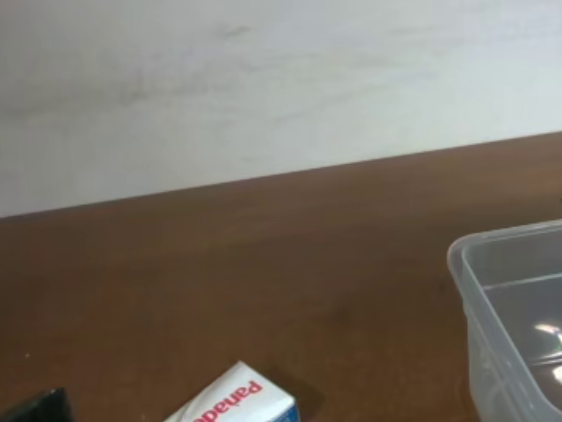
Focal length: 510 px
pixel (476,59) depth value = 56.8 cm
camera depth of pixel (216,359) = 35.9 cm
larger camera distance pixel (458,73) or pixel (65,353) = Pixel (458,73)
